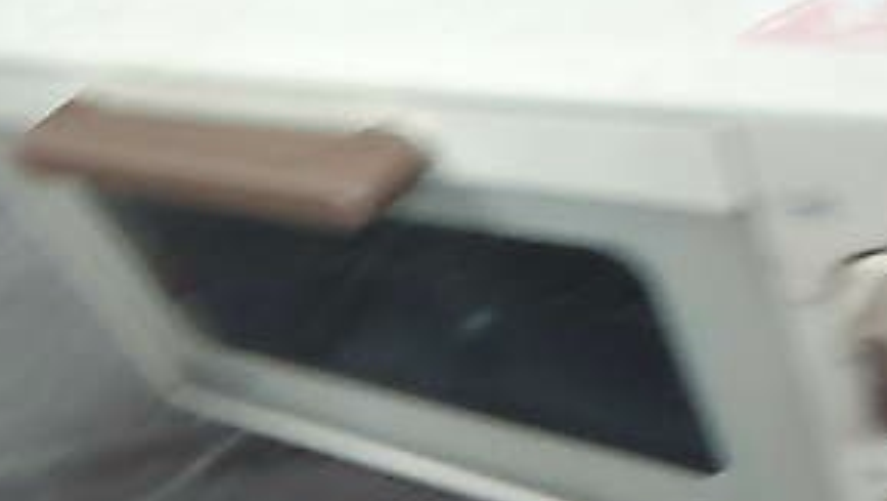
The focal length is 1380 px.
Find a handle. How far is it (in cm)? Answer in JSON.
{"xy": [308, 176], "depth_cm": 32.9}
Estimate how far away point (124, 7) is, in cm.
40.2
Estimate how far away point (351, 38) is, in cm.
33.9
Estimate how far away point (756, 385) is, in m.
0.331
